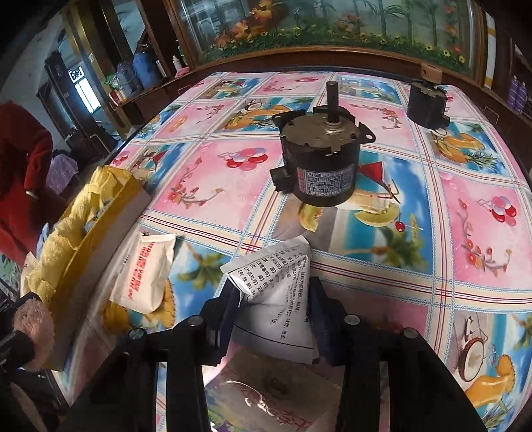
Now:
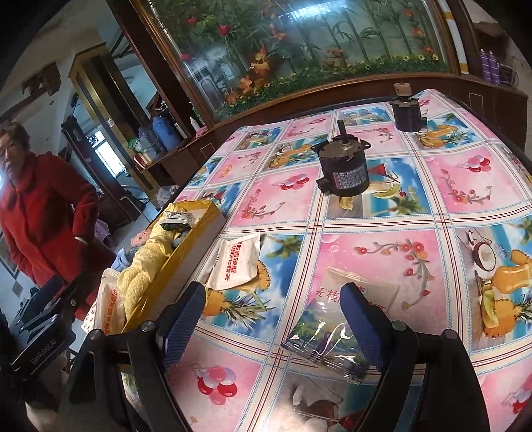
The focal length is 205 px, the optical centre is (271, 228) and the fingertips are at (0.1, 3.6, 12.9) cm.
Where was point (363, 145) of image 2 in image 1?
[363, 134]
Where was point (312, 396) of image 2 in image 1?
out of view
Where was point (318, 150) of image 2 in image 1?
[283, 123]
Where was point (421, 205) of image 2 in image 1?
[421, 255]
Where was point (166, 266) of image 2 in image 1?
[71, 266]
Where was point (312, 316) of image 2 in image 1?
[211, 398]
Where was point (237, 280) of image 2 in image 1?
[138, 303]
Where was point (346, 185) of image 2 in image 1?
[315, 191]
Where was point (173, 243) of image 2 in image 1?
[84, 229]
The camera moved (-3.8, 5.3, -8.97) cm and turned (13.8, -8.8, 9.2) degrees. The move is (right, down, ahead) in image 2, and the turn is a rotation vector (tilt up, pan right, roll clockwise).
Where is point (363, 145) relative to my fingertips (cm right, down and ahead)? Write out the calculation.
Same point in image 1: (363, 134)
Lens distortion: too large to triangulate
Depth by eye ~ 20.8 cm
Right of the camera ~ 10.8 cm
Down from the camera ~ -9.8 cm
Offset = (right, down, depth) - fingertips = (10.8, -9.8, 20.8) - (0.1, 3.6, 12.9) = (10.7, -13.4, 7.9) cm
Between the fingers? no
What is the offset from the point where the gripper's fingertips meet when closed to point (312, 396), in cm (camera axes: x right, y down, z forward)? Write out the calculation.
Same point in image 1: out of view, so can't triangulate
Depth by eye ~ 11.4 cm
Right of the camera ~ 3.1 cm
Down from the camera ~ 12.7 cm
Offset = (right, down, depth) - fingertips = (3.1, 12.7, 11.4) - (0.1, 3.6, 12.9) = (3.0, 9.1, -1.5) cm
Between the fingers? no
